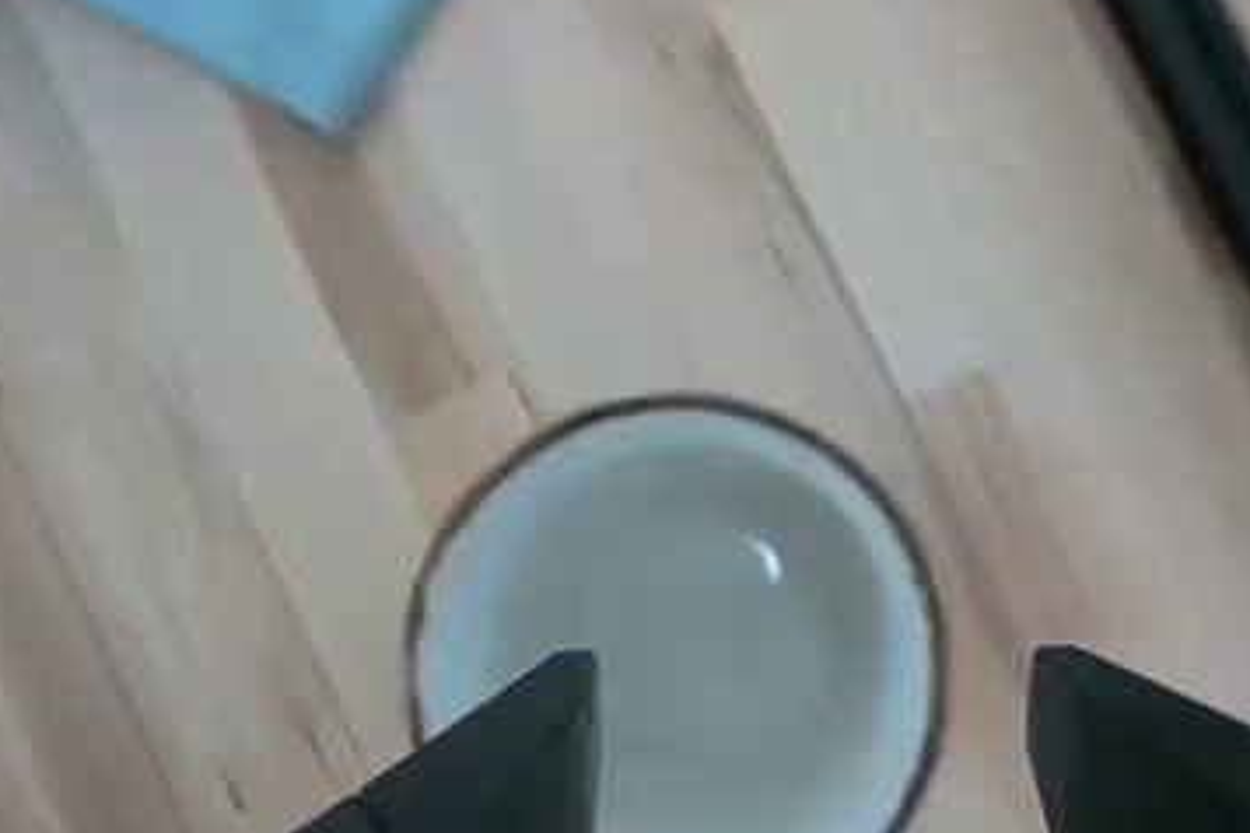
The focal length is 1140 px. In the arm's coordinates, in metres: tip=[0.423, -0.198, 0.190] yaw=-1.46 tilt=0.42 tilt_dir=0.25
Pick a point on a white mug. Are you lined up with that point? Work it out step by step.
White mug: at (677, 540)
Where the gripper would land: (800, 629)
Error right in the image ≈ -0.020 m
Error up in the image ≈ 0.015 m
Image right, in the arm's axes = (cos(yaw), sin(yaw)) = (cos(-1.46), sin(-1.46)) = (0.111, -0.994)
Image up, in the arm's axes = (-sin(yaw), cos(yaw)) = (0.994, 0.111)
Move = error right · image right + error up · image up = -0.020 · (0.111, -0.994) + 0.015 · (0.994, 0.111) = (0.013, 0.022) m
Target = tip + move = (0.423, -0.198) + (0.013, 0.022) = (0.436, -0.176) m
Length of the move = √(0.013² + 0.022²) = 0.026 m
Lined up (within 0.02 m)? 0.026 ≥ 0.02, so no
